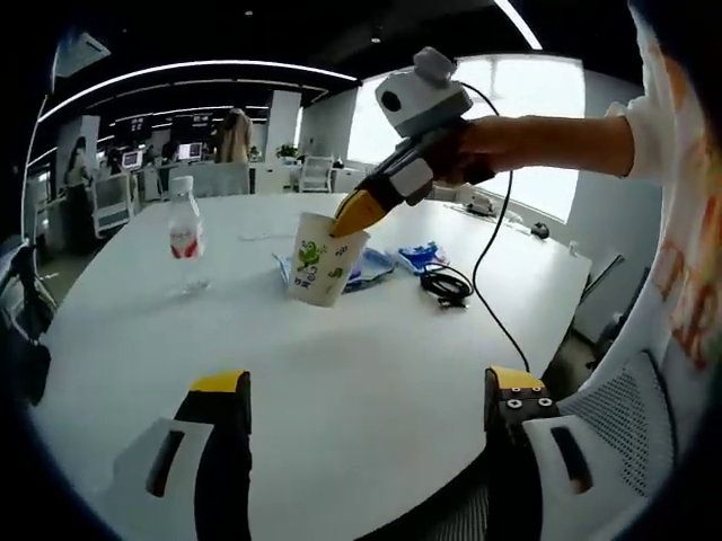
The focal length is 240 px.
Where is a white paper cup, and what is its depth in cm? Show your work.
Position in the image: (325, 263)
Opposite edges: (292, 253), (352, 270)
Apparent size = √((352 − 292)² + (270 − 253)²) = 62 px
Actual size ≈ 5.9 cm
Depth = focal length × actual size / apparent size = 240 × 5.9 / 62 = 22.8 cm
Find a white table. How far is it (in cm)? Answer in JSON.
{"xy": [372, 372], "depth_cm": 24.0}
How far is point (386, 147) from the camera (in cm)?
360.8
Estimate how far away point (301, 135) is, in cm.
587.1
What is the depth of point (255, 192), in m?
2.90
